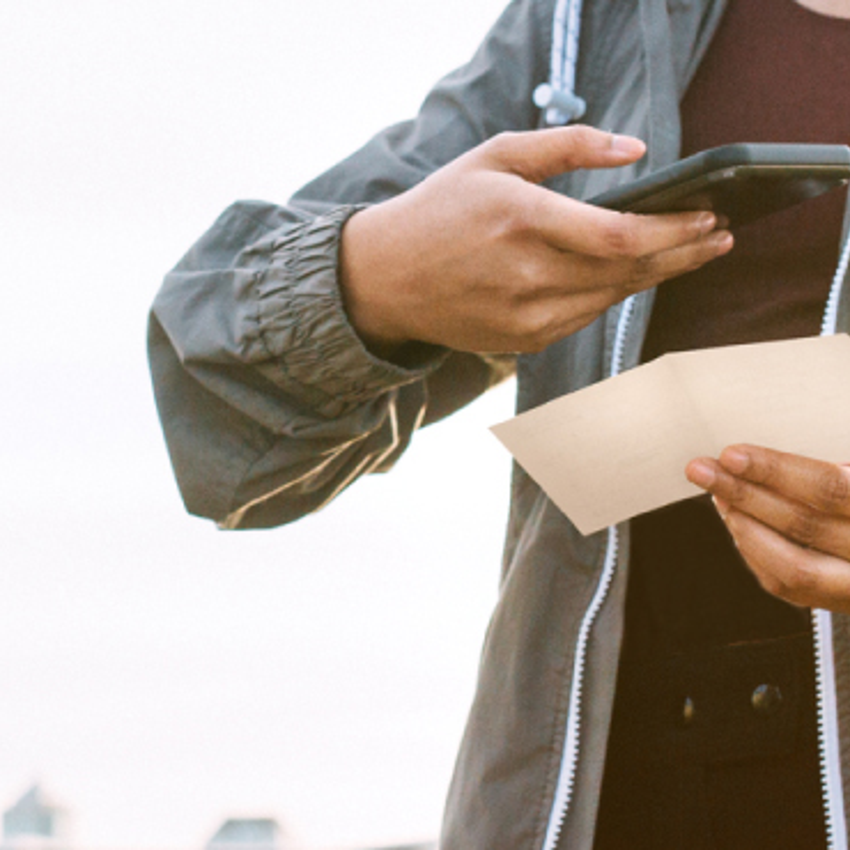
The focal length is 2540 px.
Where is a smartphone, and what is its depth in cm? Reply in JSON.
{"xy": [738, 182], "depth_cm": 104.8}
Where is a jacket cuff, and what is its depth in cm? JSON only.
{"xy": [320, 322], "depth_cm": 117.0}
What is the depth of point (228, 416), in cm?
124.4
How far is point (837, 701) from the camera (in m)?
1.104
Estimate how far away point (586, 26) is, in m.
1.350
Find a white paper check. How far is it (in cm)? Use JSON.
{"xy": [706, 416], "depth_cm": 105.0}
